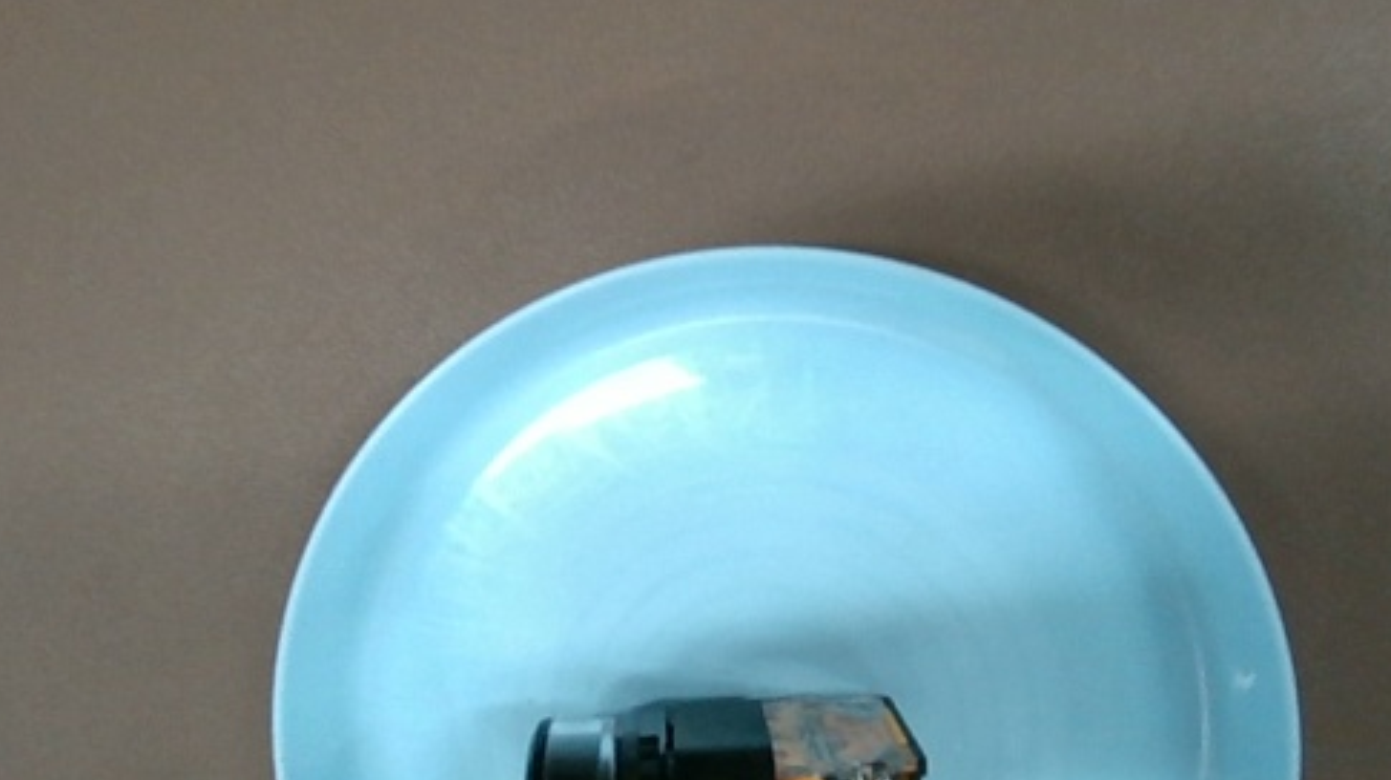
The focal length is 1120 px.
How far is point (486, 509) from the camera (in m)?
0.209
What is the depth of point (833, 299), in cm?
19.1
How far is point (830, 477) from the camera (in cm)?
20.3
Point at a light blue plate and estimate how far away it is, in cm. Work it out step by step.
Position in the image: (724, 471)
Opposite edges: (276, 709), (1294, 709)
Size in pixels = 1294 − 276 = 1018 px
True size ≈ 18.4 cm
Distance from the camera = focal length × true size ÷ size in pixels = 1120 × 18.4 ÷ 1018 = 20.2 cm
